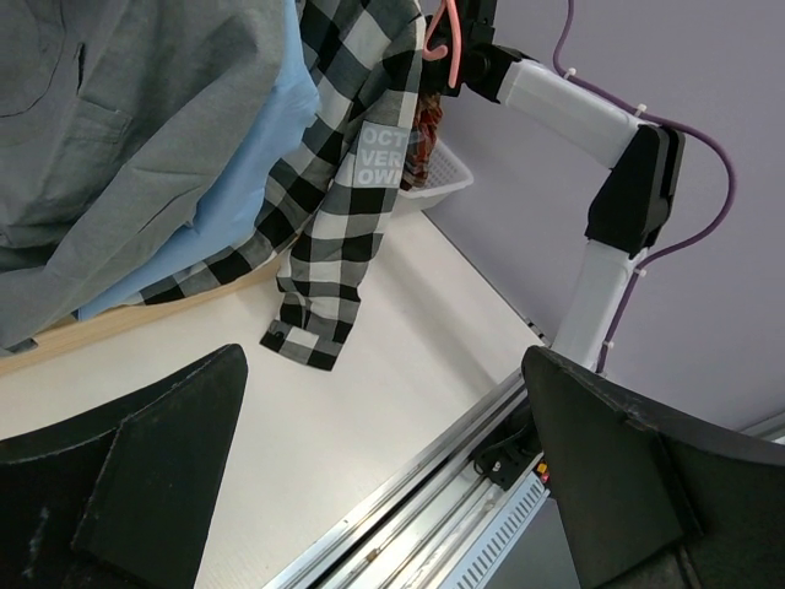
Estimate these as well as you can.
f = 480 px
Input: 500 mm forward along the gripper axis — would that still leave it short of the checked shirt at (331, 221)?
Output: No
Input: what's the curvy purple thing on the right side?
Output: it's a purple cable clipped along the white and black robot arm.
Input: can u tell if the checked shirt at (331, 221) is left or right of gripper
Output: left
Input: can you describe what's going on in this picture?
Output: an open black gripper is over a pale work surface, with some clothes in grey, light blue and black and white checks at the top left. on the right there's another robot arm with white and black sections, in front of a plain greyish wall. a metal rail runs along the edge of the surface near the bottom.
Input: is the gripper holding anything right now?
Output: no, the jaws are open and there's nothing between them.
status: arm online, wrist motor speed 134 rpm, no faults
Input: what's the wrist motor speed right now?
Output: 134 rpm
